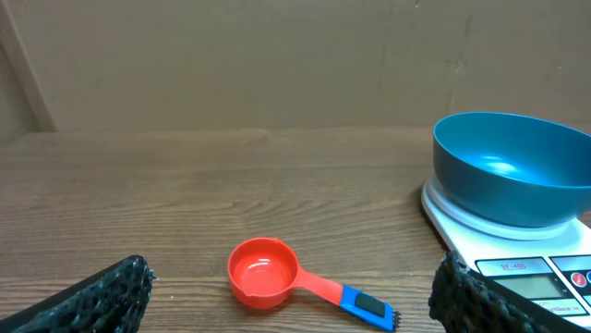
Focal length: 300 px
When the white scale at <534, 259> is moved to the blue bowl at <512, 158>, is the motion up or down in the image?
Up

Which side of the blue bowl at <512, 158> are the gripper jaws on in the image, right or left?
Left

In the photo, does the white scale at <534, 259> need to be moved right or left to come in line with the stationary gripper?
Left

